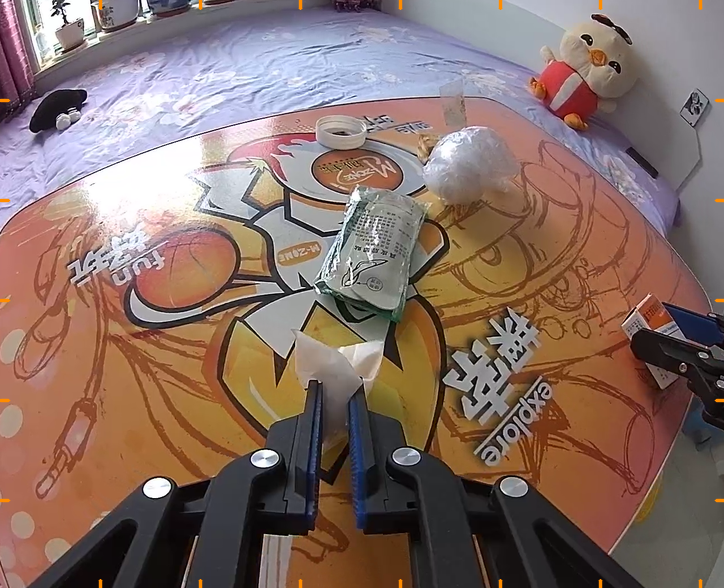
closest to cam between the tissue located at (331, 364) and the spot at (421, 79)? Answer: The tissue located at (331, 364).
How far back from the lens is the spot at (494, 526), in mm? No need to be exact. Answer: 61 millimetres.
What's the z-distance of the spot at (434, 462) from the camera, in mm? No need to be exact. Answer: 75 millimetres.
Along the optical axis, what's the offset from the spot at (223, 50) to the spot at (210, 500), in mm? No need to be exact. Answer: -951 millimetres.
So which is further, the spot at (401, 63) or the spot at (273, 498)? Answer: The spot at (401, 63).
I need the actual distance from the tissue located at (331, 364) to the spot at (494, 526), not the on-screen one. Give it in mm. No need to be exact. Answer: 77 millimetres.
